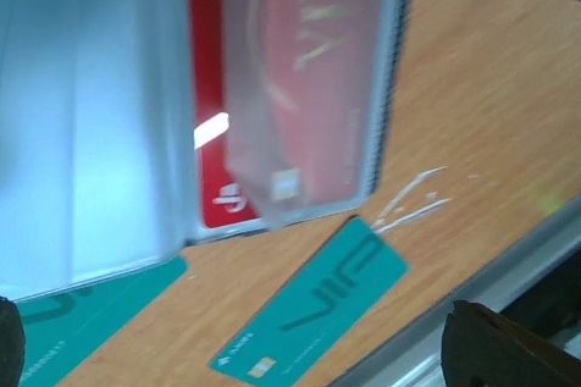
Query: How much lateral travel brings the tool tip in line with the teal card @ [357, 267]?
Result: Just about 0.051m right.
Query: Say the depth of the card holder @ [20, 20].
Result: 0.098m.
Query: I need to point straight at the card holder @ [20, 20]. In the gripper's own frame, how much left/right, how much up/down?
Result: Shift 0.044m left and 0.055m up.
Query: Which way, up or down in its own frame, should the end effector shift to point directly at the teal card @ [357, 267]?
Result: Move down.
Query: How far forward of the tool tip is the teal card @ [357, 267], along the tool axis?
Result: Looks like 0.088m.
